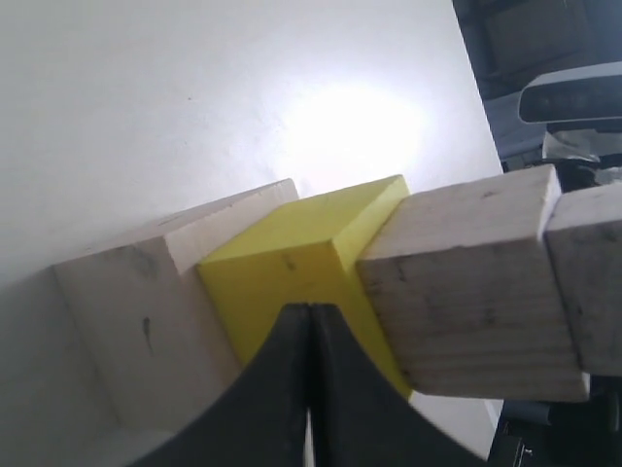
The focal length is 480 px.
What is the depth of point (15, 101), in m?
0.212
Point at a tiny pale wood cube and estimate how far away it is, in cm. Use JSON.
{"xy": [457, 271], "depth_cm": 12.4}
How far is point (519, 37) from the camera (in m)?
3.832
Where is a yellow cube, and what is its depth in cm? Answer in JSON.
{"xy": [298, 253], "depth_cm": 14.5}
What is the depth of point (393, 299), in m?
0.136
